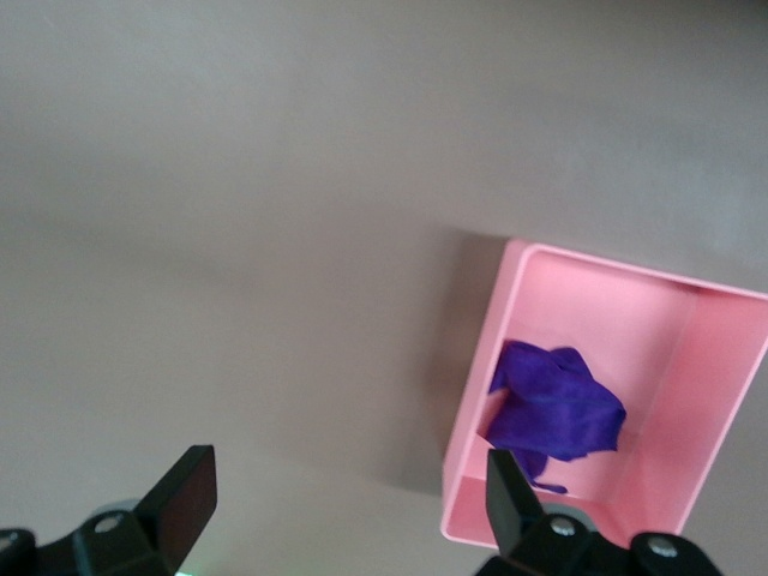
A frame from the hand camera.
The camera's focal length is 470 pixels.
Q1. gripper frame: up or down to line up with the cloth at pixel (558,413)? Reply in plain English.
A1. It's down.

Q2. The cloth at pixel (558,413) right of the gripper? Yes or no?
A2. Yes

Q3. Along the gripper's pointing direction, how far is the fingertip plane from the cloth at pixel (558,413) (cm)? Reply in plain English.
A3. Still 33.9 cm.

